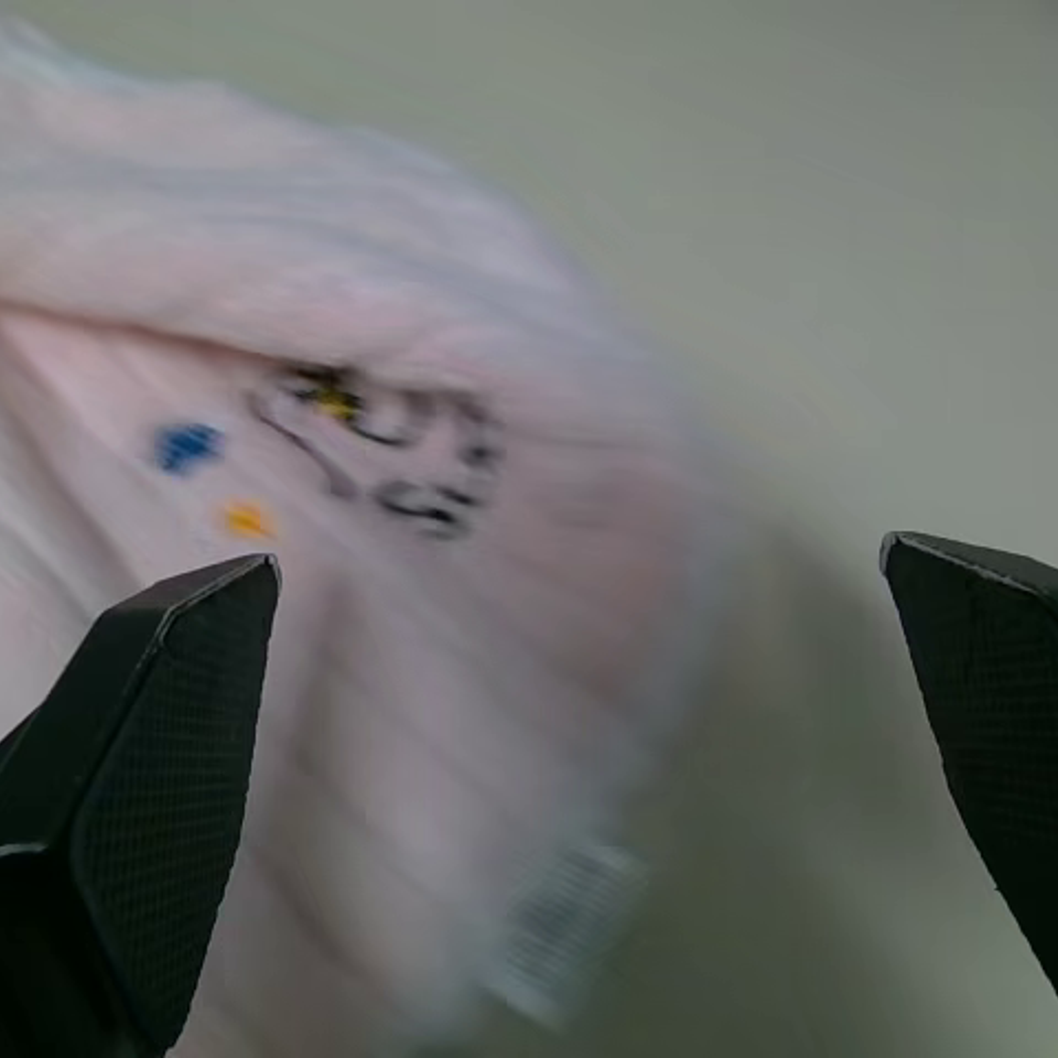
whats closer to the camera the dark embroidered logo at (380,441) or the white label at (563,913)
Looks like the white label.
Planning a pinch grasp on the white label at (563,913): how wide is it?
roughly 1.1 centimetres
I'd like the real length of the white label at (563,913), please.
It comes to about 2.2 centimetres.
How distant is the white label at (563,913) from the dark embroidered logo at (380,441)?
I get 7.9 centimetres.
